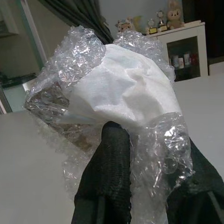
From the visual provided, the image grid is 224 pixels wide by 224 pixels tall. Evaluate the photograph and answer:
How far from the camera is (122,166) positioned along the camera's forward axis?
0.205 feet

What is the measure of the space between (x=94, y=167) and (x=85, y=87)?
1.70 inches

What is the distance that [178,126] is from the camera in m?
0.069

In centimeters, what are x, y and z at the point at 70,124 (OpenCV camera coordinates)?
(-2.4, 0.7, 11.4)

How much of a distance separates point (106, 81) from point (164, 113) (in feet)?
0.112

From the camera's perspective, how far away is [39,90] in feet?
0.359

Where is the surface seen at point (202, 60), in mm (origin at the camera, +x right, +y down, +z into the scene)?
(570, -324, 1138)

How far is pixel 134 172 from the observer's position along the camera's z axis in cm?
7.2

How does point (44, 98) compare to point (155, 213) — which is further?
point (44, 98)

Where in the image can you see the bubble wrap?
(158, 140)

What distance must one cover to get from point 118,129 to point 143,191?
0.027 meters

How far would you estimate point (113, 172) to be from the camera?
0.061 meters

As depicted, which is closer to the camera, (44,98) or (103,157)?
(103,157)

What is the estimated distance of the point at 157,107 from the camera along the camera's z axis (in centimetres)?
8.0

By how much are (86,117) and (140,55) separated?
0.052m

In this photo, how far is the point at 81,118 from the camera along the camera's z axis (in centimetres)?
10.4

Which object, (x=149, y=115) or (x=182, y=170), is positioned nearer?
(x=182, y=170)

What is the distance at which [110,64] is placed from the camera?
0.331ft
